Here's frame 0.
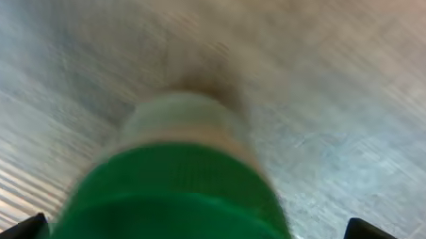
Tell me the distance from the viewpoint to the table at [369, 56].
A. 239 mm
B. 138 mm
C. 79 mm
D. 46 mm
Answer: B
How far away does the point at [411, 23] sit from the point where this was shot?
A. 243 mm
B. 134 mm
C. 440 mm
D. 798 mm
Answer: B
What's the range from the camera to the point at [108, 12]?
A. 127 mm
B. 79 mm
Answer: A
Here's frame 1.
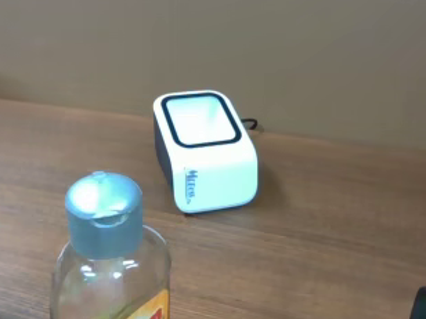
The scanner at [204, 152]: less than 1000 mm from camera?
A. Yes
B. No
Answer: A
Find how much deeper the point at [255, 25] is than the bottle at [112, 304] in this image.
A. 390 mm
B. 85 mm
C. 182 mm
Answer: A
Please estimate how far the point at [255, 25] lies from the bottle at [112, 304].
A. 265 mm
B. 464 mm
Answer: B
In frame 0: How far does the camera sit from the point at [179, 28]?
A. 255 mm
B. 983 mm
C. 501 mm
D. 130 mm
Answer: D
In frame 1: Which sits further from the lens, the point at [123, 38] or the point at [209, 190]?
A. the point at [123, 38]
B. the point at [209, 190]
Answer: A
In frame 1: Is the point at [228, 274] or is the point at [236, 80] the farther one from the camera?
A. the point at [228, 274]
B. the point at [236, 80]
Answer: B
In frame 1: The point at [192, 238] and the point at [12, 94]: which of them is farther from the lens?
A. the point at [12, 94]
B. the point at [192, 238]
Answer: A
